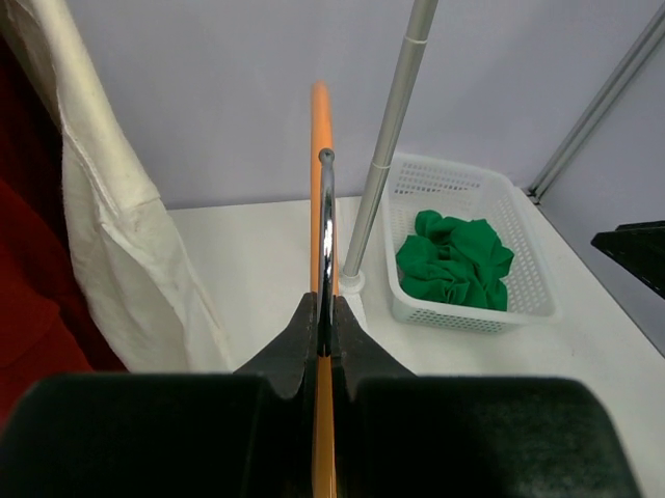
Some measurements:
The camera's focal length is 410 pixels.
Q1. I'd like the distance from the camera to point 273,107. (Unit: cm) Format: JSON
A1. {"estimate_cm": 61.4}

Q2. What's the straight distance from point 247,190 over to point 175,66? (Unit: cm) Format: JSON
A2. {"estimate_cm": 24.8}

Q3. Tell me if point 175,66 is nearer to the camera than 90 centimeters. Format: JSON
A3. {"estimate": true}

